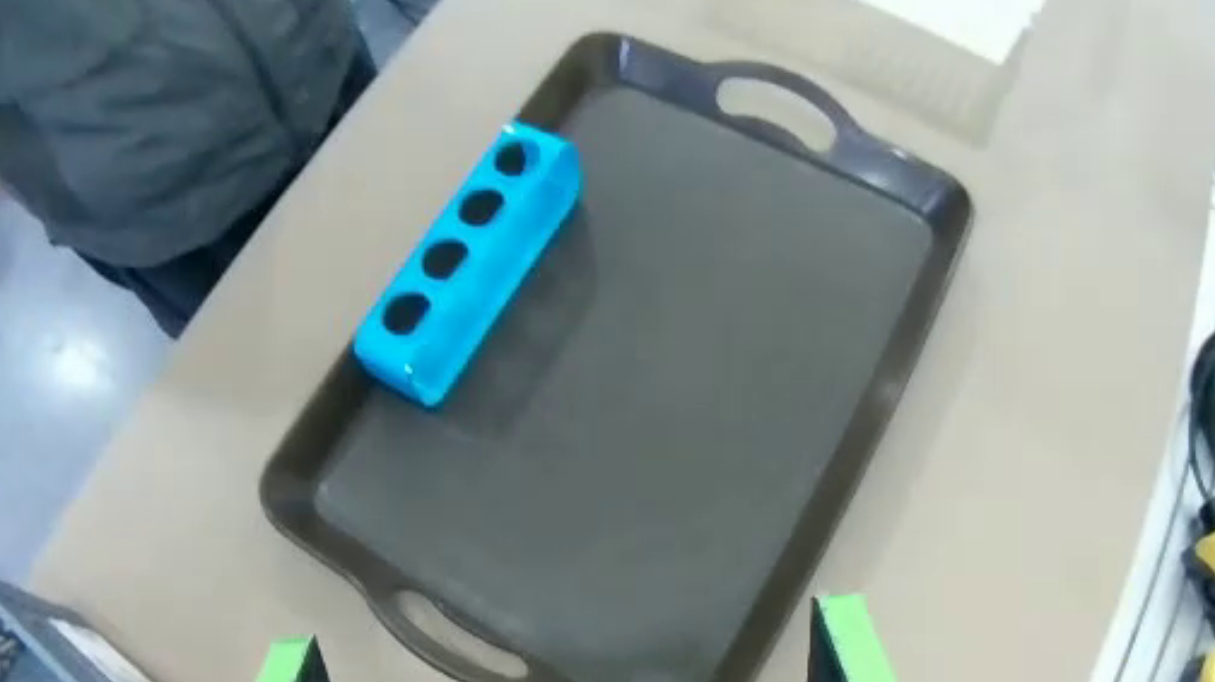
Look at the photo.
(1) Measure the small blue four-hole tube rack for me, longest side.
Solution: Approximately 175 mm.
